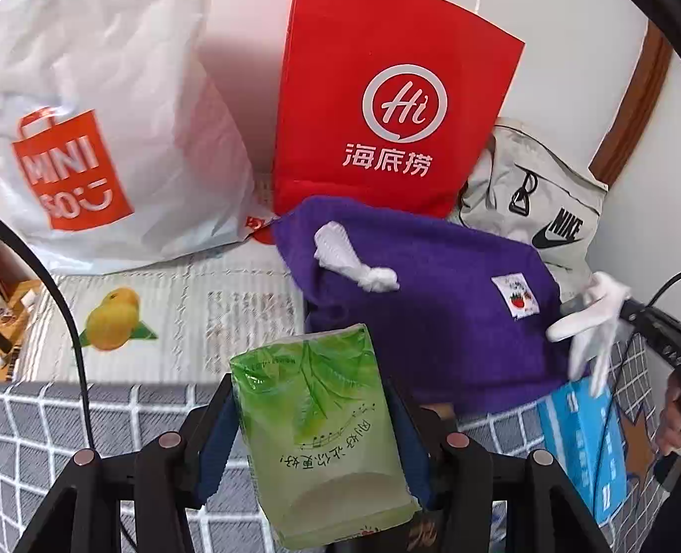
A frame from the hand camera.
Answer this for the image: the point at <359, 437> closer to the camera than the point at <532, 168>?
Yes.
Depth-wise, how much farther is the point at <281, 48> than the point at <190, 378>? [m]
0.071 m.
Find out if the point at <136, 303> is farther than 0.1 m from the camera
Yes.
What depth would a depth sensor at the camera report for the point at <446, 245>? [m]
0.358 m.
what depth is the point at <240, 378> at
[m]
0.097 m.
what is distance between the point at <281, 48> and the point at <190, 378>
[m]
0.353 m.
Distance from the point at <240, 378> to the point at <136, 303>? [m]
0.199 m.
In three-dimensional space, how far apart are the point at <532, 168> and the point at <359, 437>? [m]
0.411 m.
